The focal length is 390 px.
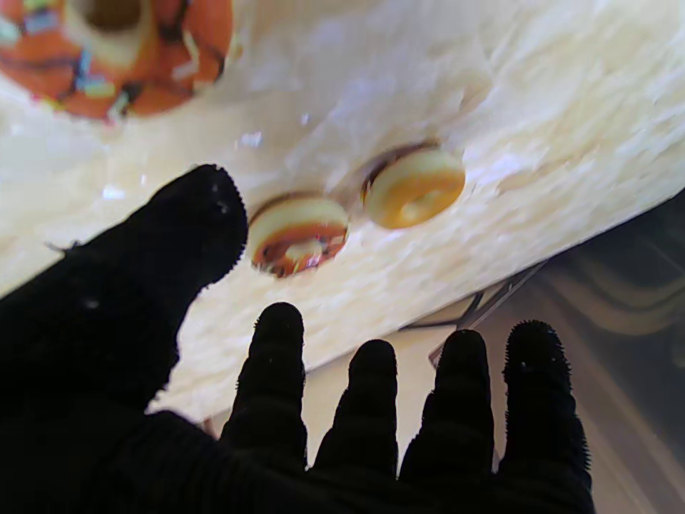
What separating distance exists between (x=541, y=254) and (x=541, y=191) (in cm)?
21.0

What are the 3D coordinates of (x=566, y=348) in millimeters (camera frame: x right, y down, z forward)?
(255, 104, 443)

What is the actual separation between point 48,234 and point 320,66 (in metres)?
0.108

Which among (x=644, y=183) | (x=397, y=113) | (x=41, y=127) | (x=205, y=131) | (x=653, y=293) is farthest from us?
(x=653, y=293)

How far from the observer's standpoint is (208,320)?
9.80 inches

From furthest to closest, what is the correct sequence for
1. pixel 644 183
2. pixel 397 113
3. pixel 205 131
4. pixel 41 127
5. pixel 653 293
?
1. pixel 653 293
2. pixel 644 183
3. pixel 397 113
4. pixel 205 131
5. pixel 41 127

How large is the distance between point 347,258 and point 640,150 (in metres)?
0.249

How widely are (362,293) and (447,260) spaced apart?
81 mm

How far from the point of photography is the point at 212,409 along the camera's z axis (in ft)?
1.561

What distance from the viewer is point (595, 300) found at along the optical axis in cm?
46.1

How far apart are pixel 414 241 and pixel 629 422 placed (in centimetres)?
32.7

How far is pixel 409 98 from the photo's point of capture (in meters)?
0.149

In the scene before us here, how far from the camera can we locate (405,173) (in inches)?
6.94

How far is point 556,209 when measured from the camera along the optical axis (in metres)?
0.345

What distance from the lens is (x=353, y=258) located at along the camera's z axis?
255 millimetres

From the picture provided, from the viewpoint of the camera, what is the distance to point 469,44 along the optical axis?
5.44 inches

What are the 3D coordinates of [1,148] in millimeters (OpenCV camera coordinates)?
(-90, -29, 101)

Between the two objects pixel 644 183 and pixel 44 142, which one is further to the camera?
pixel 644 183

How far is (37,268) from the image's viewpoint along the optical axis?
145 mm

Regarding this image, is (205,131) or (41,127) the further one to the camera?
(205,131)

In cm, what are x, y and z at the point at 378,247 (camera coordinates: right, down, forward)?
(2.4, -0.6, 25.8)

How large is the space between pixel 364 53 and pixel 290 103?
0.028 meters
